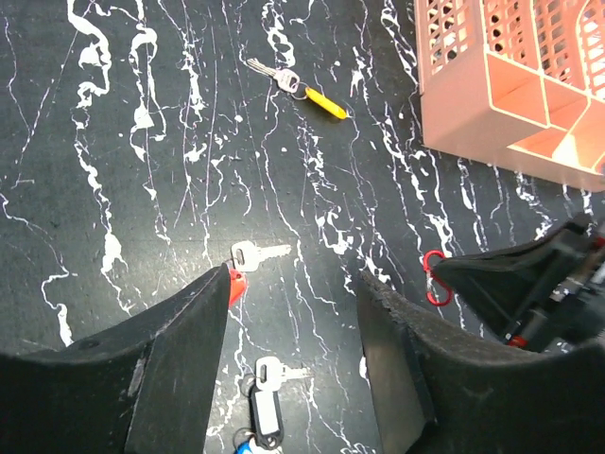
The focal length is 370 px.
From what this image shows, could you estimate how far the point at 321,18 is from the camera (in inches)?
15.56

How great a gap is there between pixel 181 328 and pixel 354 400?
0.270 m

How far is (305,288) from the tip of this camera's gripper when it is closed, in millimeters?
175

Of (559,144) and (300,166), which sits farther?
(559,144)

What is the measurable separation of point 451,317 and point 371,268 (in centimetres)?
10.6

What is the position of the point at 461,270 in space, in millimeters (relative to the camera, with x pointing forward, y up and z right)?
(303, -34, 136)

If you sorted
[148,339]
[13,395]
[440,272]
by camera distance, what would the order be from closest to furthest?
[13,395] < [148,339] < [440,272]

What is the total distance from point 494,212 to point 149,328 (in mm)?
449

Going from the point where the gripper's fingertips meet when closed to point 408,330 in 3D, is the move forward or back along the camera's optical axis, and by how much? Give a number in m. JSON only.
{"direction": "back", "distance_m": 0.065}

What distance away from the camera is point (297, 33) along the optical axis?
37.7cm

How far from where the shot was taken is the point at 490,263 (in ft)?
0.925

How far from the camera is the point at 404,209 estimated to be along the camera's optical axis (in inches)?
15.12

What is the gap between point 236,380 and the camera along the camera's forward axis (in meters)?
0.281

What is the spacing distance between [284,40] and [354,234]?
8.09 inches

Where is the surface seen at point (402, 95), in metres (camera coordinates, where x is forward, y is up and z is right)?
(0.419, 0.153, 0.121)

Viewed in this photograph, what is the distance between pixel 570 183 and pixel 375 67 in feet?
1.075

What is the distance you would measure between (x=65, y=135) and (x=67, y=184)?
3.8 cm

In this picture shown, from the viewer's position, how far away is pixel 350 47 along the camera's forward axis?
40.3cm

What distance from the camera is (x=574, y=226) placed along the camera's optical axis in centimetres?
24.1

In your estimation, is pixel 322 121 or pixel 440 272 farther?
pixel 322 121

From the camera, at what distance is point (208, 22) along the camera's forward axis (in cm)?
33.8

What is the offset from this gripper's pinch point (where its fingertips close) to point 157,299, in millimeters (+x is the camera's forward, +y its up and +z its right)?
(122, -32, -100)

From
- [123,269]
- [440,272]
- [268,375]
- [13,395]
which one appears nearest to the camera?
[13,395]

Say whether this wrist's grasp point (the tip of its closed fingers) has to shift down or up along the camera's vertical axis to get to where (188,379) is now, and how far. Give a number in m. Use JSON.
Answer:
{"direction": "down", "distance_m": 0.020}

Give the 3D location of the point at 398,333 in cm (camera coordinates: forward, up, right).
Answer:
(8.6, -2.4, 2.4)

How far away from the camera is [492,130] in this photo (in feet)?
1.230

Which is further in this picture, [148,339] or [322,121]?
[322,121]
